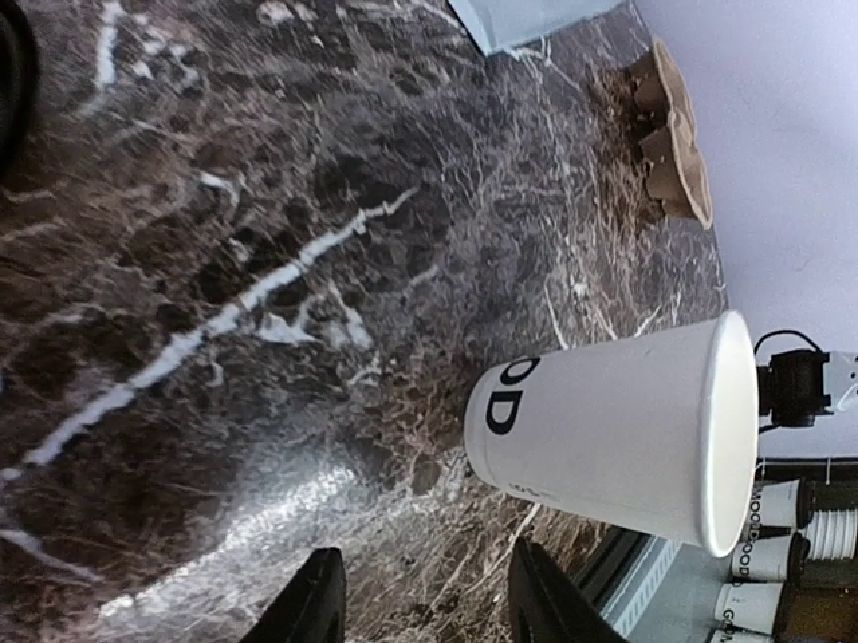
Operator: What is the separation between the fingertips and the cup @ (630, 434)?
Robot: The cup @ (630, 434) is 74 millimeters away.
